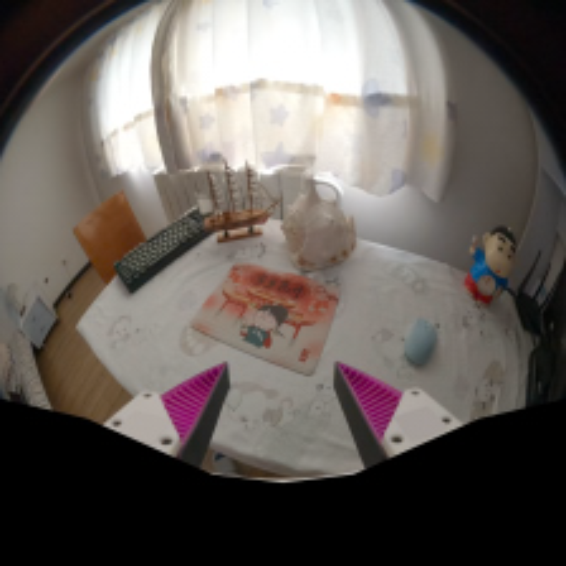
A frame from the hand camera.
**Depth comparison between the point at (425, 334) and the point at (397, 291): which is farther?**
point at (397, 291)

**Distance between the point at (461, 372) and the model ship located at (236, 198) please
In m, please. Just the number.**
0.665

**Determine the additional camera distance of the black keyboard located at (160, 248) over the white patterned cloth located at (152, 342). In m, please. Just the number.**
0.148

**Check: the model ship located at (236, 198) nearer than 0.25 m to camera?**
Nope

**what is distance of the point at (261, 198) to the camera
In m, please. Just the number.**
0.548

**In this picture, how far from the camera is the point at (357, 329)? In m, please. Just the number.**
0.407

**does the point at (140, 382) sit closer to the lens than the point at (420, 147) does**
Yep

